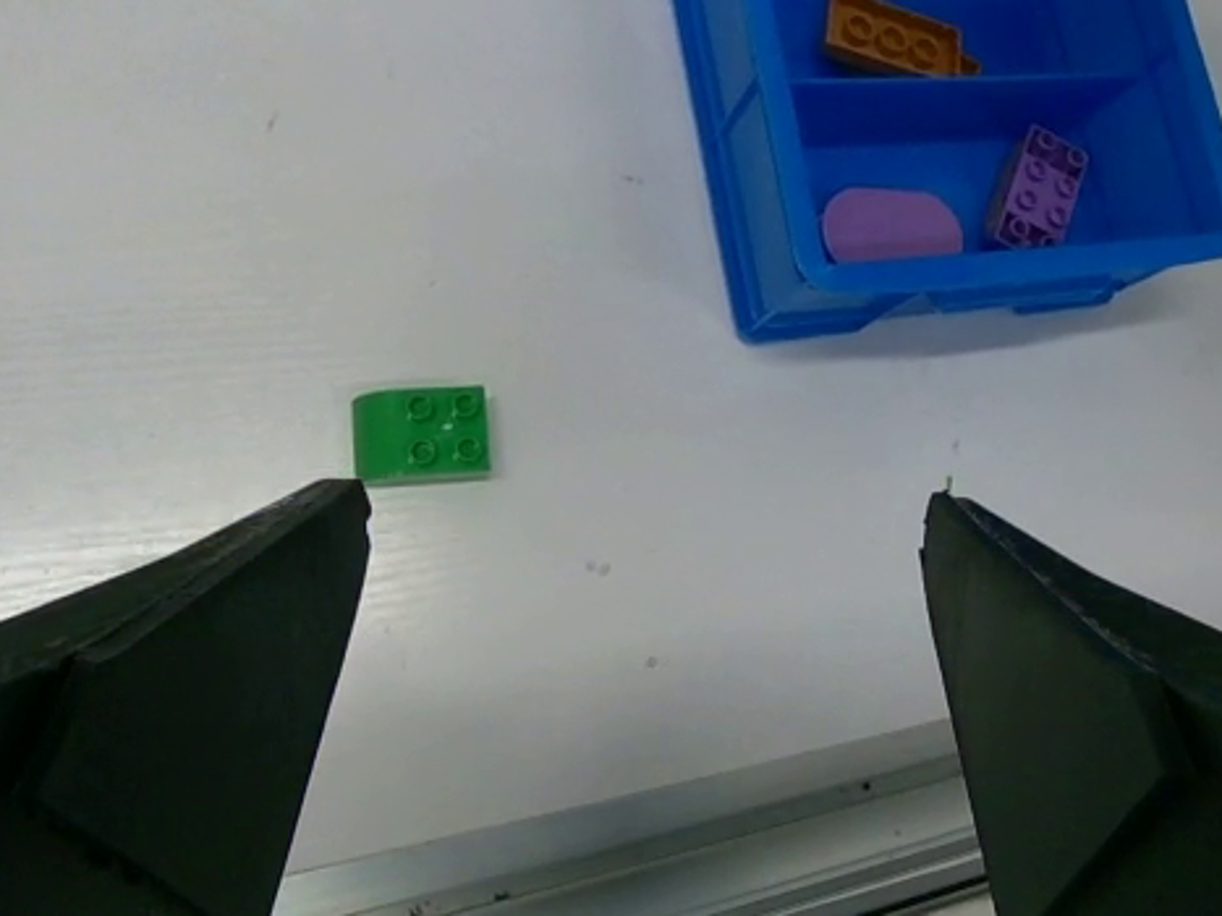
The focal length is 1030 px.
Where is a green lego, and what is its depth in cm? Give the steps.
Pixel: (414, 433)
Edges: (353, 439), (486, 429)
Size in pixels = sqrt((486 - 353)^2 + (439 - 429)^2) = 133 px
Physical size ≈ 4.7 cm
Depth = focal length * physical size / size in pixels = 1030 * 4.7 / 133 = 36.4 cm
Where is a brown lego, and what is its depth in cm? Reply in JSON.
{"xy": [875, 35], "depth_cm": 44.4}
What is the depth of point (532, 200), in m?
0.416
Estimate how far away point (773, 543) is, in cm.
41.1
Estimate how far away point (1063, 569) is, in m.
0.110
